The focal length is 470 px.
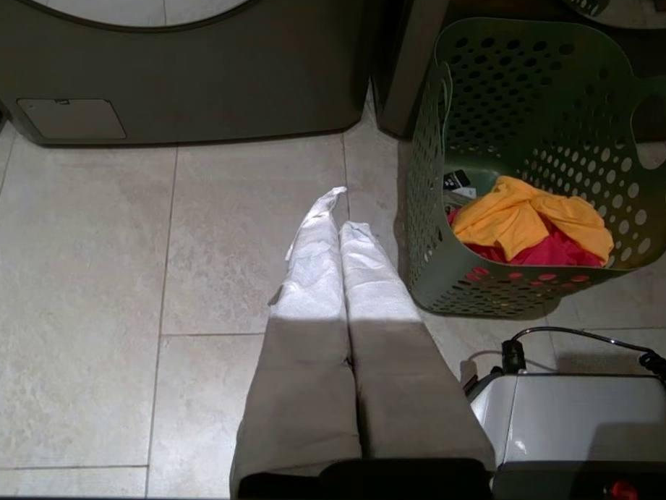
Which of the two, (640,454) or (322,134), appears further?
(322,134)

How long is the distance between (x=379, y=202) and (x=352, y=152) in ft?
0.389

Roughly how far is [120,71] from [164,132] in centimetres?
15.0

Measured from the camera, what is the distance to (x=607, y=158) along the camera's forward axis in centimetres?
68.1

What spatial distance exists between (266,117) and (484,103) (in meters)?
0.371

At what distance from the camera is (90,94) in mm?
717

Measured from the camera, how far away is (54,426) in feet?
2.181

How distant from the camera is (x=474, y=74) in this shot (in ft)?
2.464

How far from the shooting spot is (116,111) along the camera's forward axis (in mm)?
757

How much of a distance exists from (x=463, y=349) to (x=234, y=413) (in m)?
0.382

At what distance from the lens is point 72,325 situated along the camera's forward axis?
726 mm

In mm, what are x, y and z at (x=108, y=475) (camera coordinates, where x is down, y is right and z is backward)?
(327, -326, -648)

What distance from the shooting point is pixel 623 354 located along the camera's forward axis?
80.4 cm

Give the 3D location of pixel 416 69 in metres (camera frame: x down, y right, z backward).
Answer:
(-0.299, 0.136, -0.789)

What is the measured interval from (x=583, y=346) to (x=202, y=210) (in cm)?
68.9

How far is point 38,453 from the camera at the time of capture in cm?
64.8

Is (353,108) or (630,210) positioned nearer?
(630,210)

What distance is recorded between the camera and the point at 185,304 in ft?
2.494

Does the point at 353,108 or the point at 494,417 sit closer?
the point at 494,417

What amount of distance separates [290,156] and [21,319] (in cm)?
54.6

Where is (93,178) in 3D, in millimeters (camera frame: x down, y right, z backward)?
(-134, -446, -836)
